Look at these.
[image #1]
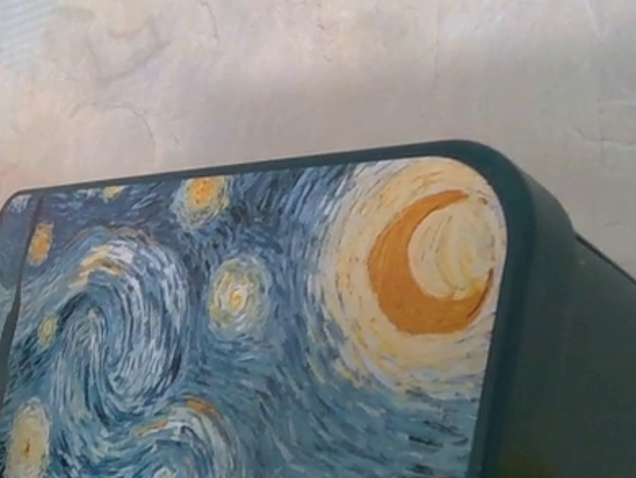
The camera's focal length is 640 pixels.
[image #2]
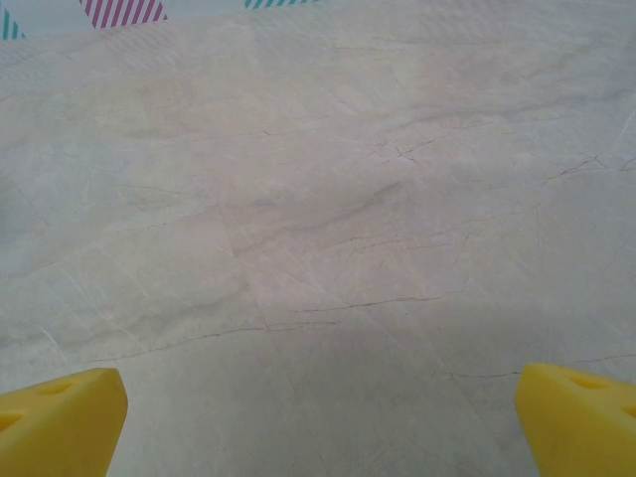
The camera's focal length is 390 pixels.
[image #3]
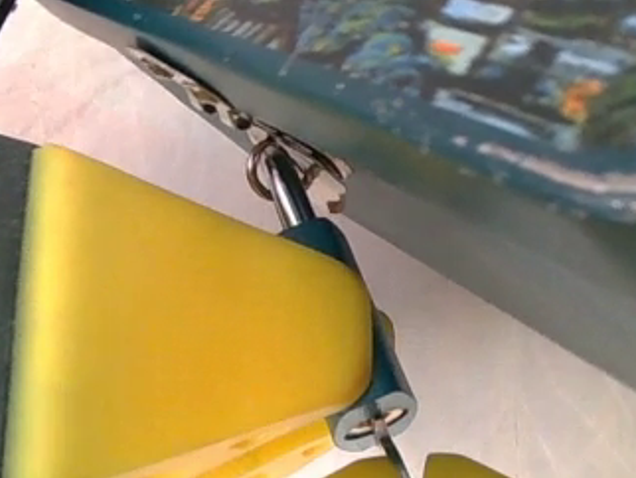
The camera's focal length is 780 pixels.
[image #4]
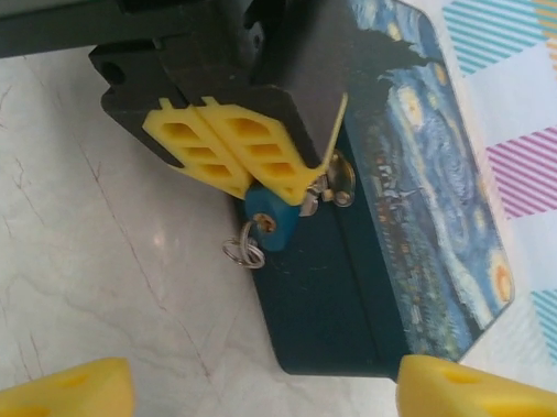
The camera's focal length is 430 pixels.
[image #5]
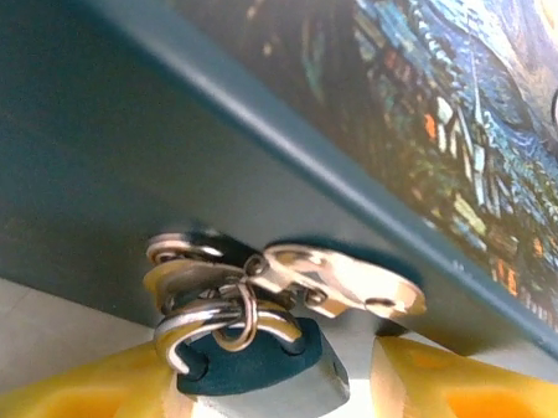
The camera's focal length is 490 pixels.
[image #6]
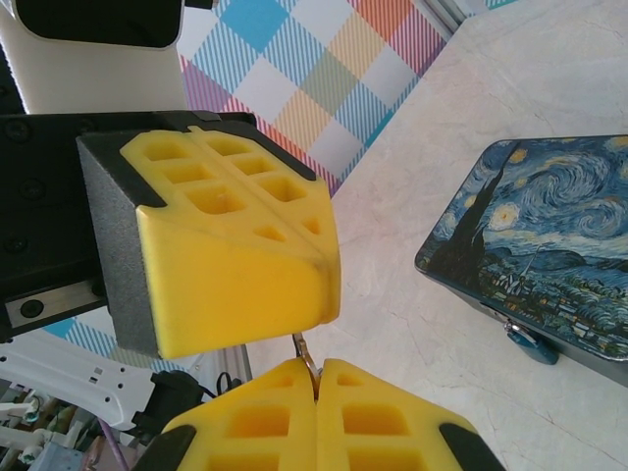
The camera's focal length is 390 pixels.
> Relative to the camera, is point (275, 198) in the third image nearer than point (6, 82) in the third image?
yes
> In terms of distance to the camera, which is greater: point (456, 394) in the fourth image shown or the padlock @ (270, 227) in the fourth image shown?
the padlock @ (270, 227) in the fourth image shown
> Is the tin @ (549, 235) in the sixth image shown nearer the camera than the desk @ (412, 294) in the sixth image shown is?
yes
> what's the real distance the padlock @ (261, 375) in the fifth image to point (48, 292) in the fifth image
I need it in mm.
43 mm
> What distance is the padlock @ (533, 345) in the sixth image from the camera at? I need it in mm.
257 mm
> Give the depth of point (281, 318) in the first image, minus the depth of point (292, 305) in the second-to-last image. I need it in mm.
25 mm
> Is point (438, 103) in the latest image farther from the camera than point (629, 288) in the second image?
yes
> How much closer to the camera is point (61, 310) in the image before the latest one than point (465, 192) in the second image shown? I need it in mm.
108 mm
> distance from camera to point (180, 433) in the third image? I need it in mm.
76 mm
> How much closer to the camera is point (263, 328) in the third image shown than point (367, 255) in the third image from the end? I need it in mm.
83 mm
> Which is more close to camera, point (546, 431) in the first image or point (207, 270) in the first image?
point (546, 431) in the first image
